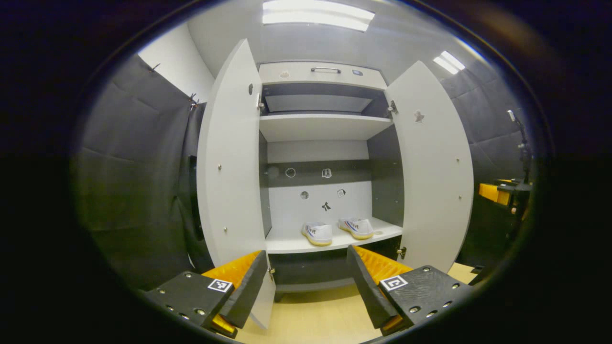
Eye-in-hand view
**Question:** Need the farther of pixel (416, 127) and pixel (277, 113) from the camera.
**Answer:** pixel (277, 113)

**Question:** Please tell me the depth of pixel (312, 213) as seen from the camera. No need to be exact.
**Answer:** around 0.74 m

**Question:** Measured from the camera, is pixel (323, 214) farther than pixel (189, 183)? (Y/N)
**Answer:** N

